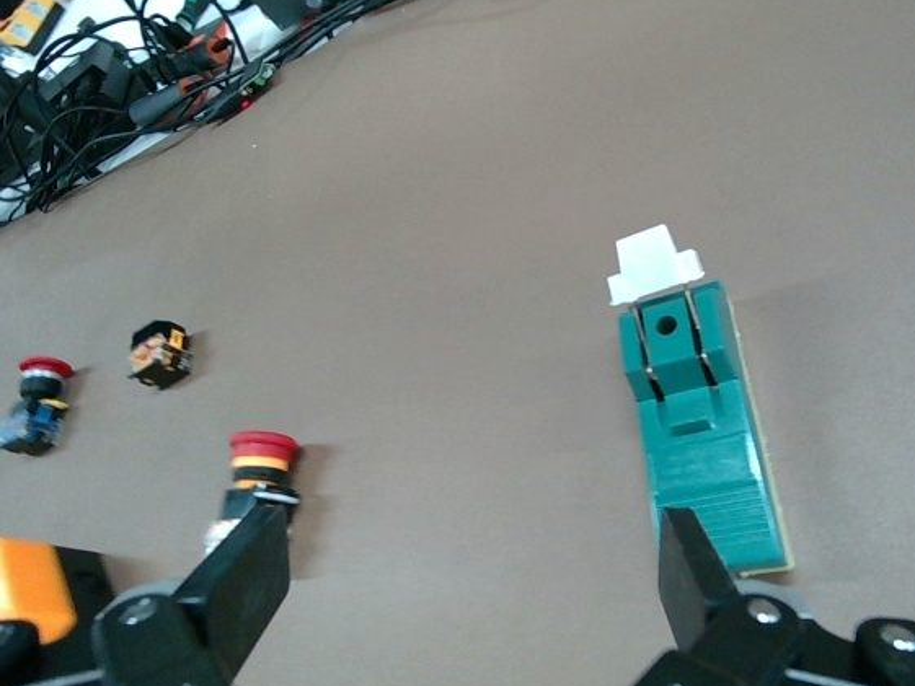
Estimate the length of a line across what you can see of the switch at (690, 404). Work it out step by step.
Real size: about 4.4 cm
Edge pixels: (639, 416), (748, 391)
Apparent size = sqrt((748 - 639)^2 + (416 - 391)^2) = 112 px
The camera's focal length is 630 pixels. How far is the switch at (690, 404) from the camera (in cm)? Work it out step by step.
Distance = focal length * real size / apparent size = 630 * 4.4 / 112 = 24.8 cm
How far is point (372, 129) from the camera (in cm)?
51.5
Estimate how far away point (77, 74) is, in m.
0.817
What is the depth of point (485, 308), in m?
0.368
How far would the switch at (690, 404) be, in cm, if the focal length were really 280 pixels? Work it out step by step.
Distance = focal length * real size / apparent size = 280 * 4.4 / 112 = 11.0 cm
